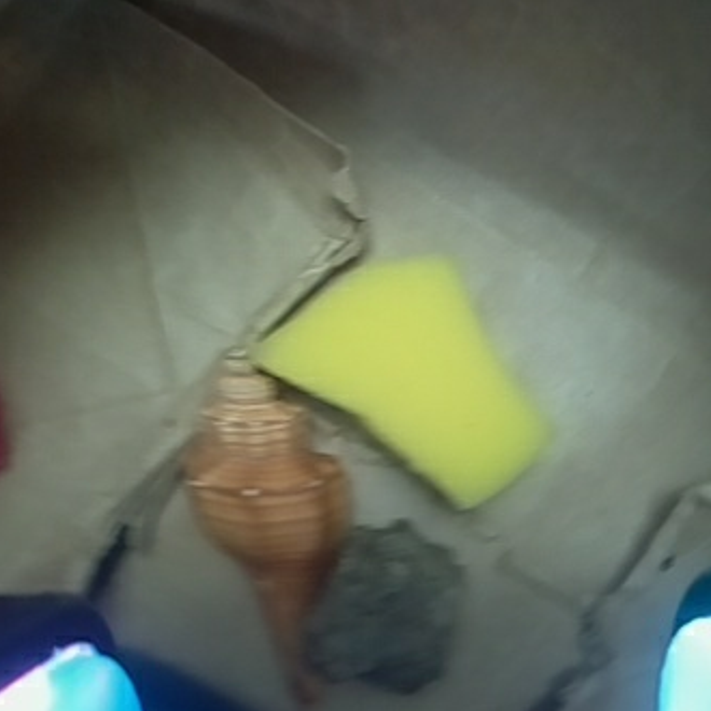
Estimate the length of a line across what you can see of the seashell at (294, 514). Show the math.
Physical span ≈ 3.0 cm
Edge pixels: (226, 553), (348, 484)
Span in pixels = √((348 − 226)² + (553 − 484)²) = 140 px
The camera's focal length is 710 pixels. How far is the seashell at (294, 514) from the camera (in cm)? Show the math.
Distance = focal length × physical span / span in pixels = 710 × 3.0 / 140 = 15.2 cm
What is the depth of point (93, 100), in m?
0.173
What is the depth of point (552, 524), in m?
0.173
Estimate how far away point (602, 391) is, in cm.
17.4
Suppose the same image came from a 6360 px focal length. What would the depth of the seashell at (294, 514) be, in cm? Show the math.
Distance = focal length × physical span / span in pixels = 6360 × 3.0 / 140 = 136.3 cm
